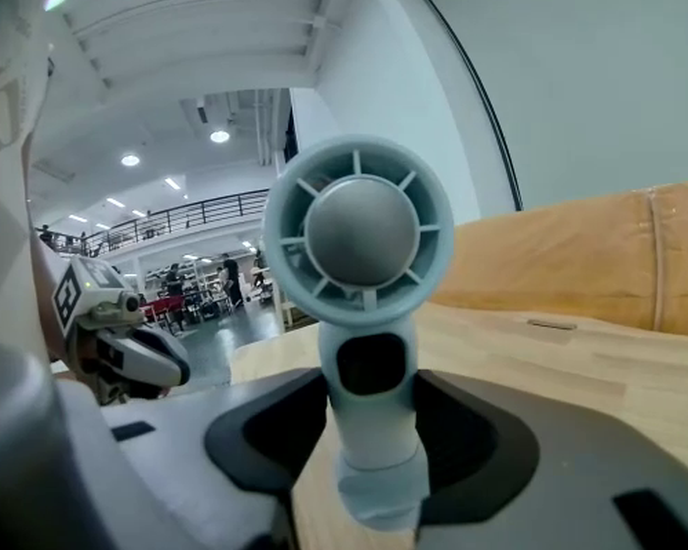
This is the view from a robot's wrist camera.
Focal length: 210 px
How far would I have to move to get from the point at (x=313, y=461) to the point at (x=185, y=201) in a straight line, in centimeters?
The distance separating the point at (x=313, y=461) and the point at (x=185, y=201) is roughly 647.2 centimeters.

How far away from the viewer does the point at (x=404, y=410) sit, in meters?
Measured from the camera, the point at (x=404, y=410) is 0.087 meters away.

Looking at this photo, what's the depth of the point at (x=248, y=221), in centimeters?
The z-distance from the camera to the point at (x=248, y=221) is 537.0 centimeters.

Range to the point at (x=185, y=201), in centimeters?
From the lens, the point at (x=185, y=201) is about 473.3 centimeters away.

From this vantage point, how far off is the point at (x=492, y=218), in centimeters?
Along the camera's viewing axis, the point at (x=492, y=218) is 47.1 centimeters out.

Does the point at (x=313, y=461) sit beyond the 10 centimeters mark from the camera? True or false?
true

